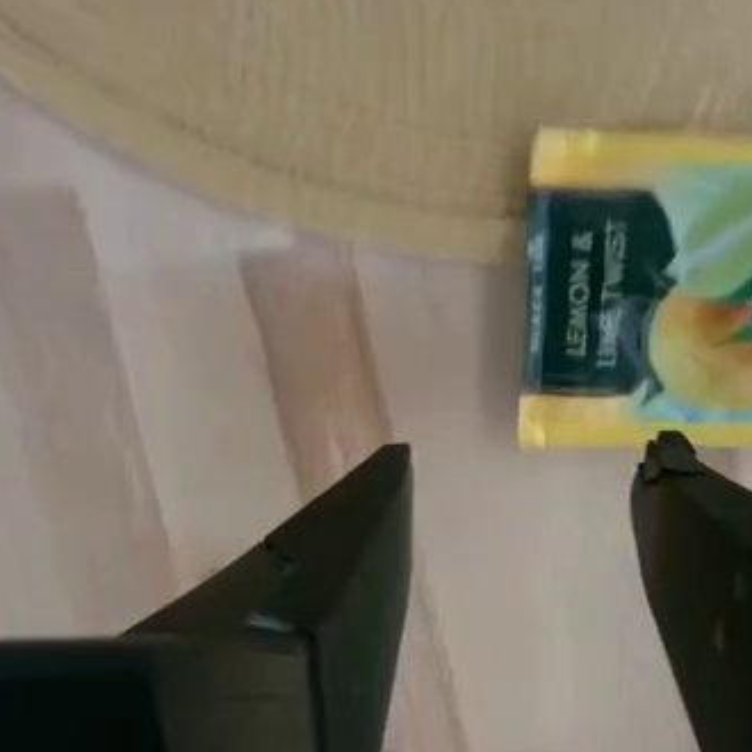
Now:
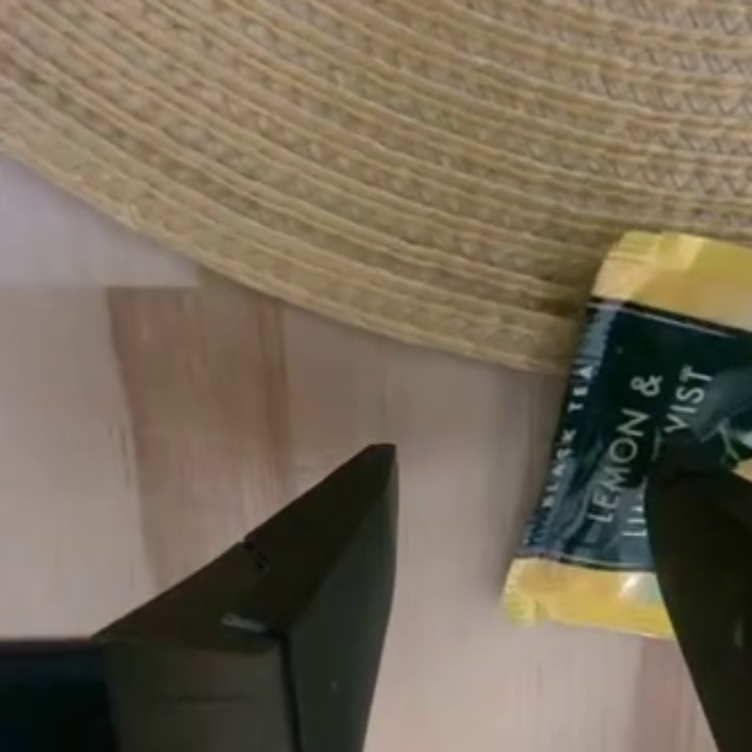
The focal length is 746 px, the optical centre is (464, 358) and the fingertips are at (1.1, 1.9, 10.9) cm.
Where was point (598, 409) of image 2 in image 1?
[553, 268]
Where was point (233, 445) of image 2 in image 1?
[333, 356]
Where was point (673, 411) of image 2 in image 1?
[608, 256]
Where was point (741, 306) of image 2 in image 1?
[636, 172]
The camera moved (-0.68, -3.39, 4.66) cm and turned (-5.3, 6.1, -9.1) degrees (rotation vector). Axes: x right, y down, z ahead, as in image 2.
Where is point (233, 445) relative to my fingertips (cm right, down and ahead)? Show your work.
Match in image 1: (333, 356)
Lens distortion: small
Corrected for the turn = (333, 356) rotated by (5.3, -6.1, 9.1) degrees = (256, 258)
Disparity in y = 258 - 445 = -187 px
Pixels from centre = 258 - 358 = -100 px
Depth = (focal length · move down - pixels from centre · move ahead) / disparity = (746 · (-3.39) - (-100) · 4.66) / (-187) = (-2528.94 - (-466)) / (-187) = -2062.94 / (-187) = 11.0 cm
Right of the camera = (x - centre x) · depth / focal length = (233 - 464) · 11.0 / 746 = -3.4 cm
Down from the camera = (y - centre y) · depth / focal length = (445 - 358) · 11.0 / 746 = 1.3 cm
Offset = (right, down, depth) - fingertips = (-3.4, 1.3, 11.0) - (1.1, 1.9, 10.9) = (-4.5, -0.6, 0.1) cm
Between the fingers? maybe
